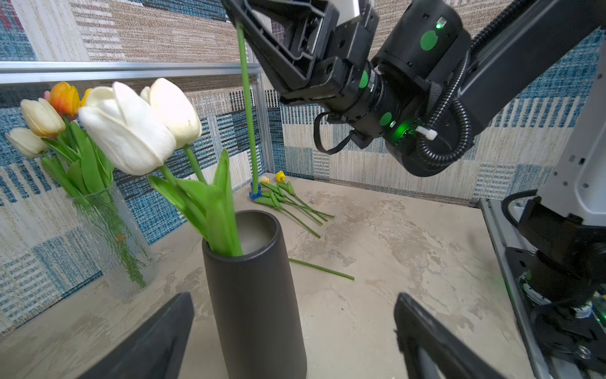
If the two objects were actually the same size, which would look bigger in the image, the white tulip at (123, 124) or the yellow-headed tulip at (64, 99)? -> the white tulip
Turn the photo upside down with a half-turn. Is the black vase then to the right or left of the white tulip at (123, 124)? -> left
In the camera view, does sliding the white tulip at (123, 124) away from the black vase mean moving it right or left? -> left
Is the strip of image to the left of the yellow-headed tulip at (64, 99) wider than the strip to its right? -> no
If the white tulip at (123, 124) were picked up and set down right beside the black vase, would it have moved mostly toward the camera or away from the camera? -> away from the camera
